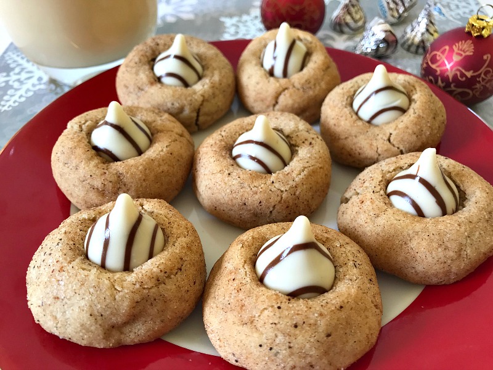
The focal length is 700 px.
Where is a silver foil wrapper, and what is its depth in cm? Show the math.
Position in the image: (377, 40)
Edge pixels: (363, 55), (389, 25)
Size in the image = sqrt((389 - 363)**2 + (55 - 25)**2) = 40 px
Physical size ~ 1.8 cm
Distance = focal length * physical size / size in the image = 700 * 1.8 / 40 = 31.5 cm
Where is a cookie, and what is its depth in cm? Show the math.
Position in the image: (116, 294)
Edge pixels: (27, 298), (204, 267)
Size in the image = sqrt((204 - 27)**2 + (298 - 267)**2) = 180 px
Physical size ~ 5.2 cm
Distance = focal length * physical size / size in the image = 700 * 5.2 / 180 = 20.2 cm
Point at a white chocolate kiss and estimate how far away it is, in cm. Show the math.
Position in the image: (296, 263)
Edge pixels: (264, 245), (333, 283)
Size in the image = sqrt((333 - 264)**2 + (283 - 245)**2) = 79 px
Physical size ~ 2.3 cm
Distance = focal length * physical size / size in the image = 700 * 2.3 / 79 = 20.4 cm
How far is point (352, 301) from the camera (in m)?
0.199
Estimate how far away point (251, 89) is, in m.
0.284
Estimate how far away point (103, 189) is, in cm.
23.7
